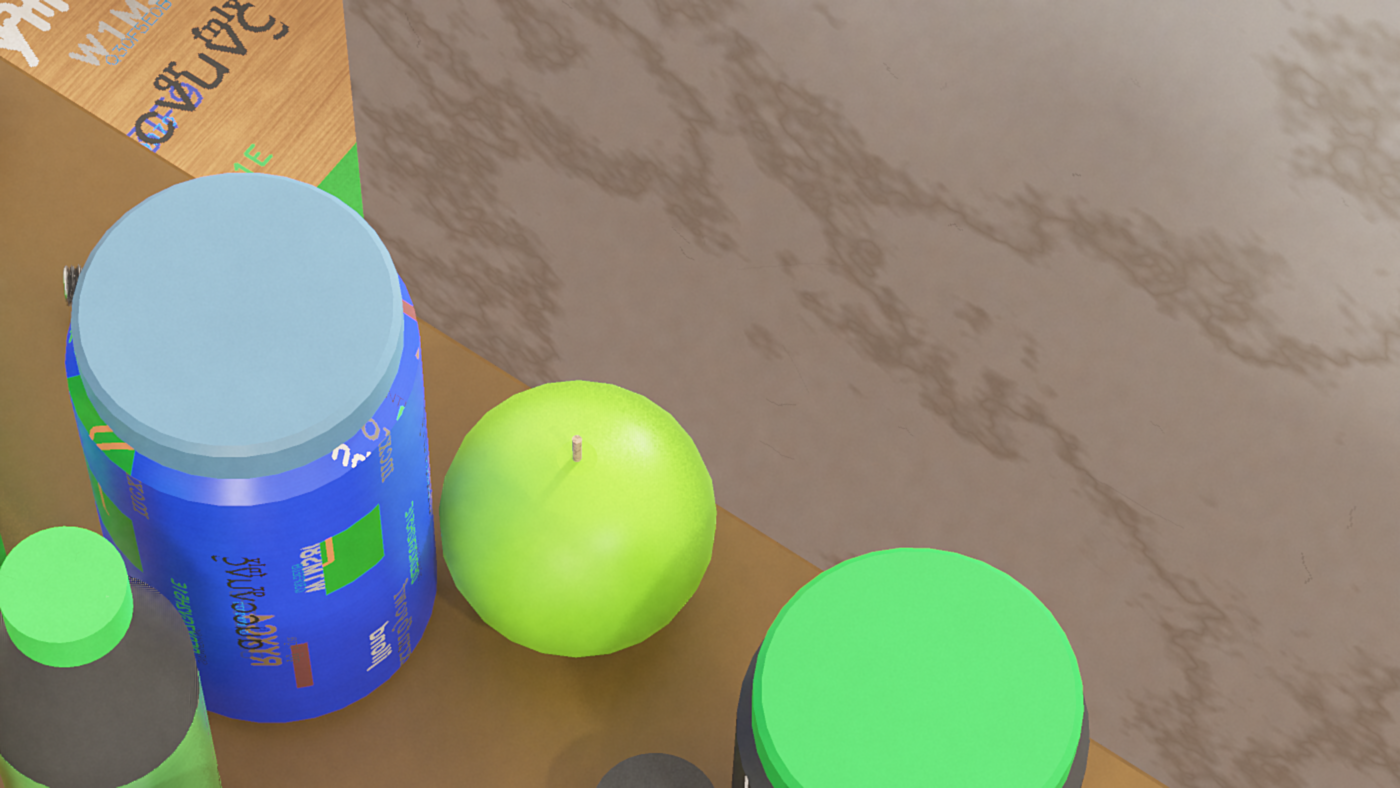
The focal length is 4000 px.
- In this picture, how far from the camera is the jar at (260, 437) (mm)? Format: JSON
- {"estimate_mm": 941}
- I want to know how far the point at (461, 583) is from the camera. I need it in mm. Format: JSON
- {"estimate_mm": 1052}
- Give me the depth of the bottle at (95, 674). I need it in mm. Format: JSON
- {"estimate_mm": 936}
- Give me the range from the camera to the point at (1342, 85). I need it in mm. Format: JSON
- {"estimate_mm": 1199}
